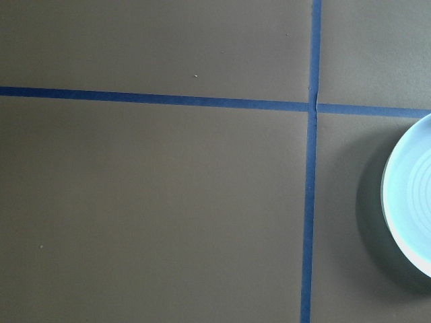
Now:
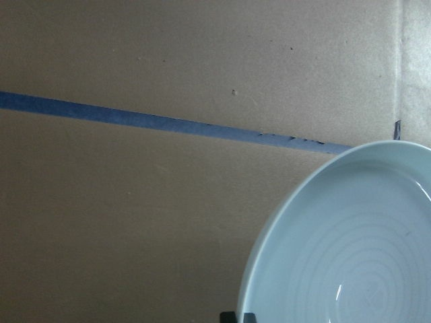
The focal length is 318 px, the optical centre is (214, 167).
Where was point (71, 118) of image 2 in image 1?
[395, 117]
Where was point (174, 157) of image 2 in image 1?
out of view
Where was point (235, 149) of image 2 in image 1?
out of view
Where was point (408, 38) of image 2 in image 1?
out of view
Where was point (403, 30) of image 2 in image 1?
out of view
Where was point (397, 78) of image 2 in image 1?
out of view
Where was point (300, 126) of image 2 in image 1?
out of view
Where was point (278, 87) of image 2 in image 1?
out of view
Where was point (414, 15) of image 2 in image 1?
out of view
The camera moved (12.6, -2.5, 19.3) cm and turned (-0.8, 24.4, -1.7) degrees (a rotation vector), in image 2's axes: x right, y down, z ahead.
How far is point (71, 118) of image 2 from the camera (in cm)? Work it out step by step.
In image 1: (395, 117)
Lens distortion: small
With the camera's turn undone = (395, 117) rotated by (0.8, -24.4, 1.7) degrees = (245, 122)
Disparity in x = 245 - 71 = 174 px
Pixels from centre = 245 - 214 = 31 px
Depth = (focal length * move right - pixels from centre * move ahead) / disparity = (318 * 12.6 - 31 * 19.3) / 174 = (4006.8 - 598.3) / 174 = 3408.5 / 174 = 19.6 cm
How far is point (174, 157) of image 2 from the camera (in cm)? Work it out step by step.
In image 1: out of view, so can't triangulate
Depth by eye: about 22.1 cm
